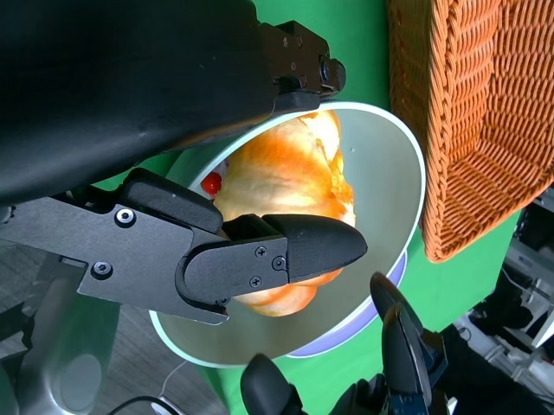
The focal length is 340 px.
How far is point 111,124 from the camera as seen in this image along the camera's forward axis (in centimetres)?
6.6

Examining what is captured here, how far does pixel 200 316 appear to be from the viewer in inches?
4.64

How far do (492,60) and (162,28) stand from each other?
371 mm

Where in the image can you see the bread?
(286,182)

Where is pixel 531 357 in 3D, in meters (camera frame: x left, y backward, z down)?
(-1.675, -2.260, 1.009)

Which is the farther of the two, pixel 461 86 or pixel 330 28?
pixel 461 86

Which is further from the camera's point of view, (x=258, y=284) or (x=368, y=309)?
(x=368, y=309)

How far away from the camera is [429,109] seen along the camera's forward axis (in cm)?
23.1

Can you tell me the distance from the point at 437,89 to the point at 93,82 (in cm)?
21.5

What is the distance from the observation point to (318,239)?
0.138 m

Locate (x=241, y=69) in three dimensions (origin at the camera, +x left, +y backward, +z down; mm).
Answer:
(11, -91, -38)

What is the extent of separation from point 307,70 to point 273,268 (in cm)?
8.5

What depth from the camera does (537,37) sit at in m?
0.305

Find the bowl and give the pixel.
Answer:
(381, 189)

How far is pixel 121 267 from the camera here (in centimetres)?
9.9

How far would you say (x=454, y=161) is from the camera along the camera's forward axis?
396 millimetres

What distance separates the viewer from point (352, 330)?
1.576ft

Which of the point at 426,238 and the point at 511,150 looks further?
the point at 511,150

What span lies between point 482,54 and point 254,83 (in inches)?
12.85
